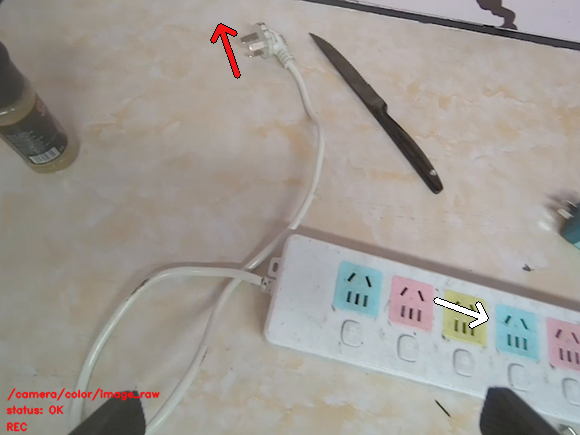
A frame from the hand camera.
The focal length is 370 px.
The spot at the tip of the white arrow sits 0.279m from the camera.
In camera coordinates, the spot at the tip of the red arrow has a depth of 0.404m.
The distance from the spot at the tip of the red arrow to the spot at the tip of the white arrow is 0.372m.
